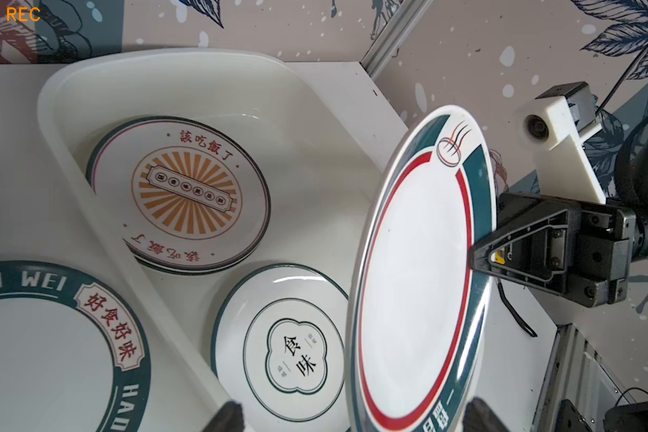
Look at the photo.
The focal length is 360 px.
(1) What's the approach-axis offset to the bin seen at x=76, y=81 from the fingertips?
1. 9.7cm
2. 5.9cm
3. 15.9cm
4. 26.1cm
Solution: 4. 26.1cm
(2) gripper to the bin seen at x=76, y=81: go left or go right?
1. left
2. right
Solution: 1. left
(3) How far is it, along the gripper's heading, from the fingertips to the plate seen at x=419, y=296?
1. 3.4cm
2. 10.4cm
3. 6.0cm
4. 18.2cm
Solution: 2. 10.4cm
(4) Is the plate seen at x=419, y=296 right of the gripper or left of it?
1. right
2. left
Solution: 1. right
